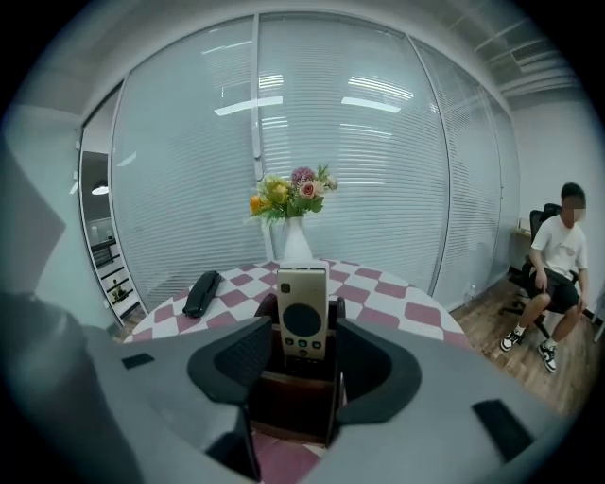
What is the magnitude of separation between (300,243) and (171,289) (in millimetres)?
872

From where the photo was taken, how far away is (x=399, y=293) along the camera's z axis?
0.33 meters

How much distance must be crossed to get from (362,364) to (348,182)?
0.64 metres

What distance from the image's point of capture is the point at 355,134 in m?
0.52

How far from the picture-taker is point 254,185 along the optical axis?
22.50 inches

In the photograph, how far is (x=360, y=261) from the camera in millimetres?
683

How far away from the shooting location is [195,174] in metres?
0.53

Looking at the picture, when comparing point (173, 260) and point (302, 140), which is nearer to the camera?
point (302, 140)

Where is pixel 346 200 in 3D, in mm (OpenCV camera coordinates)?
(199, -207, 599)

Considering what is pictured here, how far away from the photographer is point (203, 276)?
407 millimetres

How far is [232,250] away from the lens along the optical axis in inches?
25.37

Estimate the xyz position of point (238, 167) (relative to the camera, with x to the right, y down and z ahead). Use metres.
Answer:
(-0.272, -0.346, 0.543)

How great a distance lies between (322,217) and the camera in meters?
0.62

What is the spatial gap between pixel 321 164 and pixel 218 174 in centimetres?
45.4

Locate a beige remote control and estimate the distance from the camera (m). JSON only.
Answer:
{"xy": [303, 316], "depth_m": 0.116}

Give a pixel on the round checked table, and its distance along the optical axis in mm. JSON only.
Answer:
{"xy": [378, 293], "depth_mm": 345}

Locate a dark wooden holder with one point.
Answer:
(283, 401)

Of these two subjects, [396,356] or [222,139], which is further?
[222,139]

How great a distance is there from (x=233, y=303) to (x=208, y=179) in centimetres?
55.2

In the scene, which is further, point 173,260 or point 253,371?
point 173,260
